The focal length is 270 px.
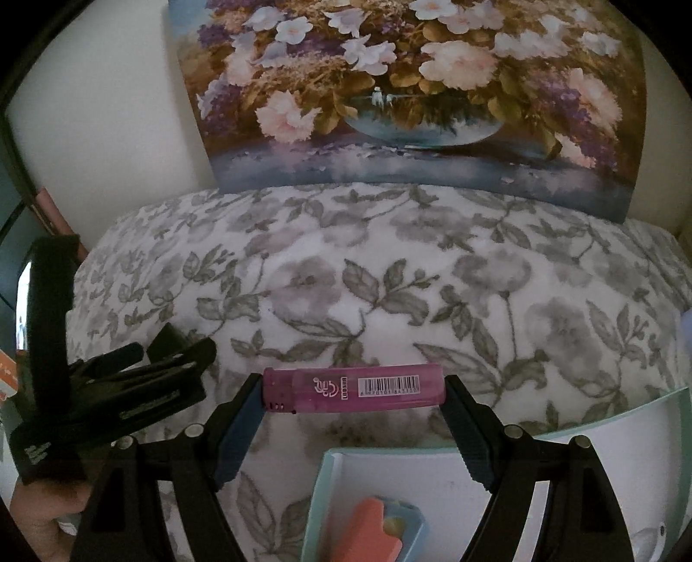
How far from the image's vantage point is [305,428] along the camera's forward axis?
0.15 metres

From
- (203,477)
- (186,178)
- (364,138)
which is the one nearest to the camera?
(203,477)

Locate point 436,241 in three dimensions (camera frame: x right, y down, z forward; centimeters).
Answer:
(7.5, -5.5, 22.0)

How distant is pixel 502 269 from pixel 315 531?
0.22 m

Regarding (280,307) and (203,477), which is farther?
(280,307)

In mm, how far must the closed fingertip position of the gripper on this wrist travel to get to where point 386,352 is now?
48

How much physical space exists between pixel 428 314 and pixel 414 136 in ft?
0.63

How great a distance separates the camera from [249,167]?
31.6cm

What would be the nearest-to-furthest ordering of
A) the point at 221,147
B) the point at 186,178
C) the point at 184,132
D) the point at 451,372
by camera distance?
the point at 451,372
the point at 221,147
the point at 184,132
the point at 186,178

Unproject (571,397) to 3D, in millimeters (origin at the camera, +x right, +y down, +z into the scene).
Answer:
(148, 62, 124)

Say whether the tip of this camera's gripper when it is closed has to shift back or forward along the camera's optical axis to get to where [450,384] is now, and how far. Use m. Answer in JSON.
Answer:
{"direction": "back", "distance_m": 0.028}

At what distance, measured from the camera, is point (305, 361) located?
0.18 metres

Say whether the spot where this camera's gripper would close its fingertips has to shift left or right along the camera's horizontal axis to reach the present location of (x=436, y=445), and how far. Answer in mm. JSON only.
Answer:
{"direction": "right", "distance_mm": 49}

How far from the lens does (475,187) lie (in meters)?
0.25

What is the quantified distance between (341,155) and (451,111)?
136 millimetres

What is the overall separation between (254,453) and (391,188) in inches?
11.18

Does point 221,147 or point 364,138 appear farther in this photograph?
point 221,147

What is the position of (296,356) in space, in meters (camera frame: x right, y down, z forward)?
(-0.037, 0.036, 0.181)

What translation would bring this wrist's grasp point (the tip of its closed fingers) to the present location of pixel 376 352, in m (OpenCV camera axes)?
(0.016, -0.005, 0.043)

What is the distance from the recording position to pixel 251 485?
5.32 inches

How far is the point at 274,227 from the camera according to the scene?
0.903 ft

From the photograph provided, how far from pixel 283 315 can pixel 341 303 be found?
0.05 meters

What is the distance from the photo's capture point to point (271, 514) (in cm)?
12.3

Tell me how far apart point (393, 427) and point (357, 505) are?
0.170ft

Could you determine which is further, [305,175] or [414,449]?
[305,175]

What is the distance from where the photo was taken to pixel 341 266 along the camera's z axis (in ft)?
0.73

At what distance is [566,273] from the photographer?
176 millimetres
